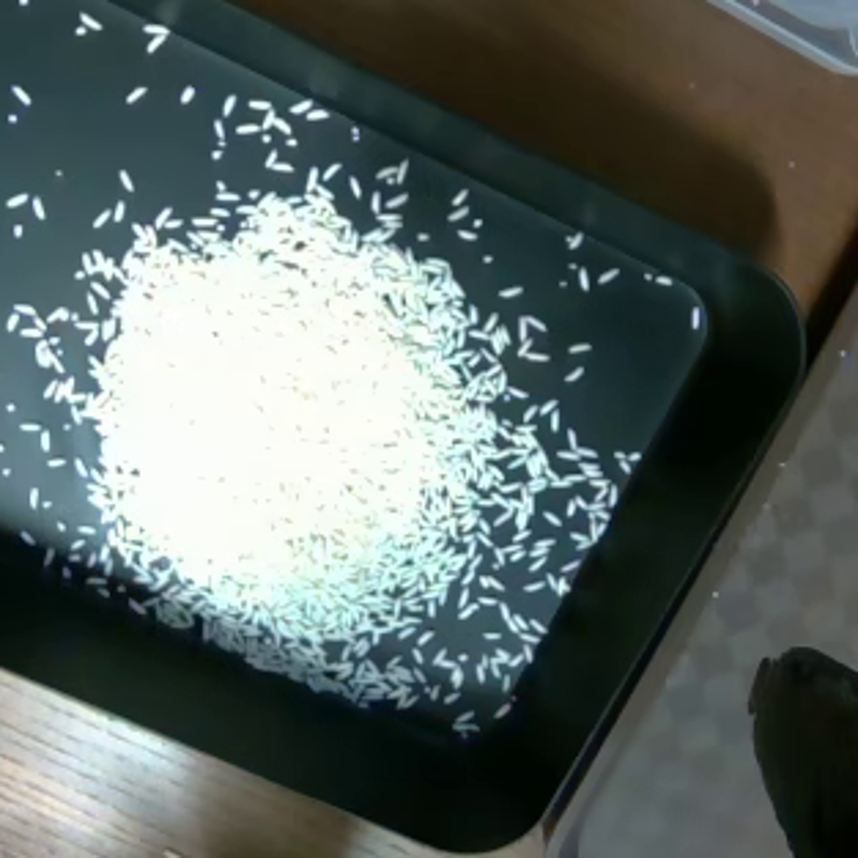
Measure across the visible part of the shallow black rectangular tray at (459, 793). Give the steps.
True size ≈ 19.1 cm
Edges: (53, 684), (336, 60)
Size in the image = sqrt((336 - 53)^2 + (684 - 60)^2) = 685 px
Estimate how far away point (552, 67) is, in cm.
25.1
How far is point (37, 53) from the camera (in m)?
0.247
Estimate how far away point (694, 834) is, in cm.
29.9
